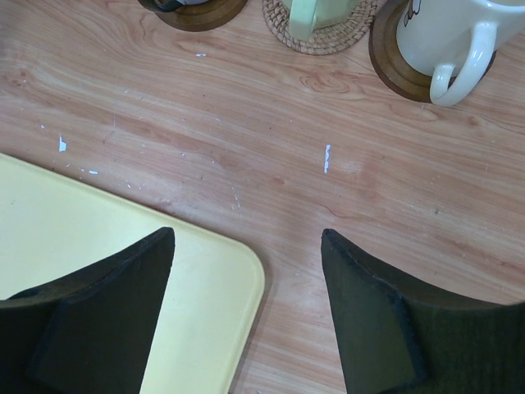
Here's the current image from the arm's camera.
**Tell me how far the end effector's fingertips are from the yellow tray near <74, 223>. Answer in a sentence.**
Measured from the fingertips, the yellow tray near <74, 223> is 22.2 cm away.

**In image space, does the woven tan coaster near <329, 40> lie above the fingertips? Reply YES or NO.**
YES.

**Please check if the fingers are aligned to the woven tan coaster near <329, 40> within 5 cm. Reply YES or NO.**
NO

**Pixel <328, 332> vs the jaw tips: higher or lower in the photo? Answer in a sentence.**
Pixel <328, 332> is lower in the photo.

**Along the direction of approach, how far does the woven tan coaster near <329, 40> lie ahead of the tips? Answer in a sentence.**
Measured along the approach axis, the fingertips are short of the woven tan coaster near <329, 40> by 21.9 cm.

